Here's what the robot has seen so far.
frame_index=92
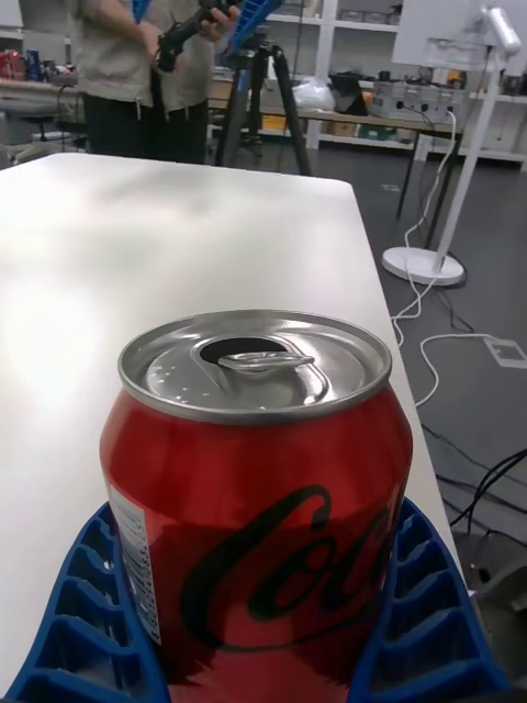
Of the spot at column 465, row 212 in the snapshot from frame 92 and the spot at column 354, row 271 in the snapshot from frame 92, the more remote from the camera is the spot at column 465, row 212 in the snapshot from frame 92.
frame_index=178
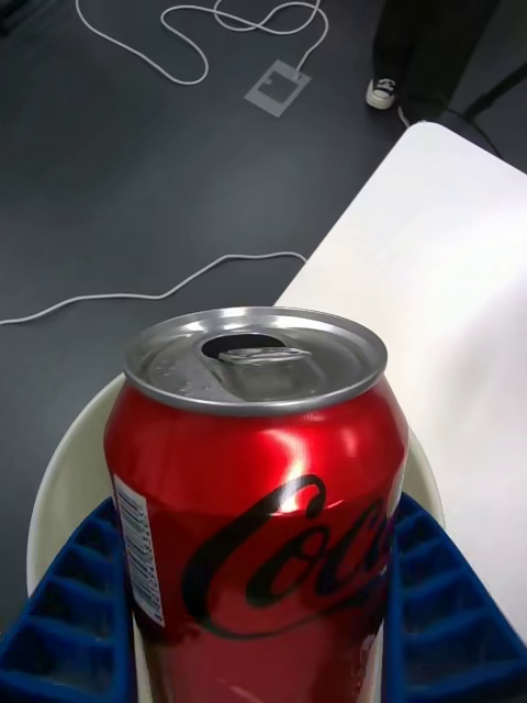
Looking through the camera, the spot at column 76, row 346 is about 1.260 m away.
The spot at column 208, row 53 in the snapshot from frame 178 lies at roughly 1.674 m from the camera.
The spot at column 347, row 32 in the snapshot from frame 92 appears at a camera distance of 4.136 m.
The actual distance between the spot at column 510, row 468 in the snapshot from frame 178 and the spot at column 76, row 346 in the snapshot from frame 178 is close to 1.145 m.
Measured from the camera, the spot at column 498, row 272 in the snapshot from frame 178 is 0.540 m away.
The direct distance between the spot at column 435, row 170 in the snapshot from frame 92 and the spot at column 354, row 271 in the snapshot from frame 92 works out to 4.500 m.
